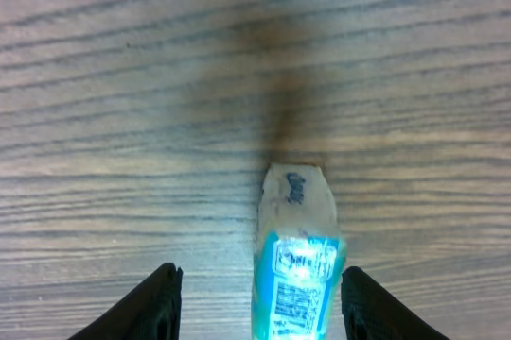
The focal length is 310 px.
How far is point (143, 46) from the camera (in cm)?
11.4
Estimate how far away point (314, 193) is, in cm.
10.7
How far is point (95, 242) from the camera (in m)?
0.152
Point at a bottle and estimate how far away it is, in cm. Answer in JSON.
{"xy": [301, 245], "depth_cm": 8.5}
